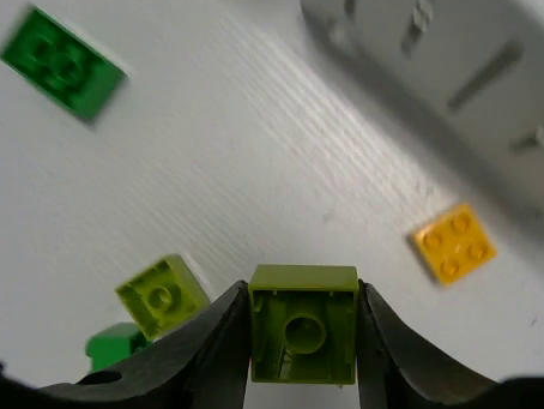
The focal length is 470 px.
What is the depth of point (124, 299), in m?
0.23
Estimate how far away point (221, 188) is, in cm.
25.4
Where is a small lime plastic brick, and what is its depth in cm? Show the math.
Position in the image: (163, 296)
Opposite edges: (132, 317), (193, 277)
Size in the image = √((193 - 132)² + (317 - 277)²) = 73 px
Actual size ≈ 3.6 cm
Distance from the camera = focal length × actual size / size in the image = 470 × 3.6 / 73 = 23.2 cm
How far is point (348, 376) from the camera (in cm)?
13.9
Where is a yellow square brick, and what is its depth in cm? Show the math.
Position in the image: (453, 245)
Opposite edges: (426, 261), (482, 228)
Size in the image = √((482 - 426)² + (261 - 228)²) = 65 px
Actual size ≈ 3.2 cm
Distance from the camera = focal length × actual size / size in the image = 470 × 3.2 / 65 = 23.1 cm
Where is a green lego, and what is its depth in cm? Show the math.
Position in the image: (302, 305)
Opposite edges: (301, 383), (304, 265)
Size in the image = √((304 - 301)² + (383 - 265)²) = 118 px
Actual size ≈ 3.5 cm
Distance from the camera = focal length × actual size / size in the image = 470 × 3.5 / 118 = 13.9 cm
